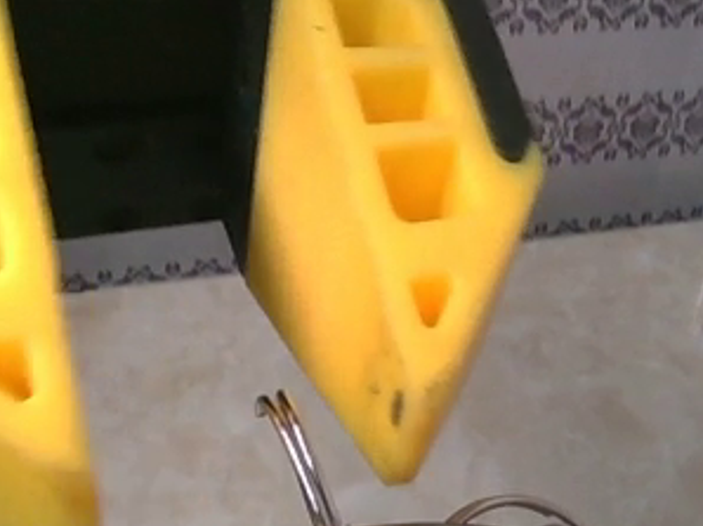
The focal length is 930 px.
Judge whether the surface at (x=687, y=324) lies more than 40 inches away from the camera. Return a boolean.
false
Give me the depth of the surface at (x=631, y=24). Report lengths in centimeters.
about 81.3 centimeters
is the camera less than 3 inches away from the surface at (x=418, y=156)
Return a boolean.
false
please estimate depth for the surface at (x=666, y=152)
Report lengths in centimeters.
about 90.7 centimeters
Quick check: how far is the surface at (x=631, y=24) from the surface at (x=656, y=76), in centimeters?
about 6.6 centimeters
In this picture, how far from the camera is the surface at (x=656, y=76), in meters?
about 0.853 meters
